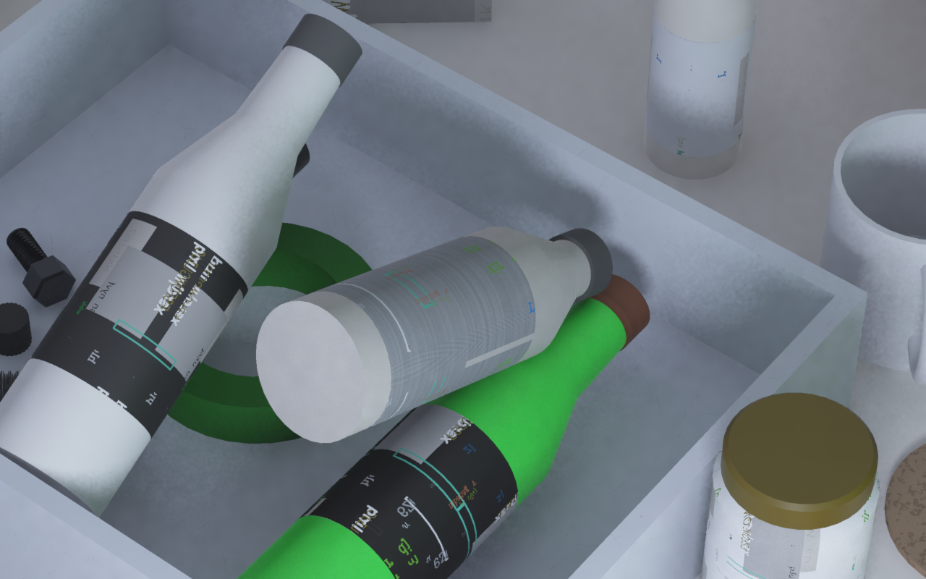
(1) Camera distance of the jar at pixel x=792, y=492?
a: 2.0 ft
b: 7.2 ft
c: 3.8 ft
Solution: c: 3.8 ft
(2) If I'm looking through this camera, how far away is the bottle at pixel x=422, y=327?
a: 5.5 ft
b: 2.8 ft
c: 3.9 ft
Solution: c: 3.9 ft
(3) Need depth of point x=613, y=465 from the camera.
a: 4.3 ft
b: 2.9 ft
Solution: a: 4.3 ft
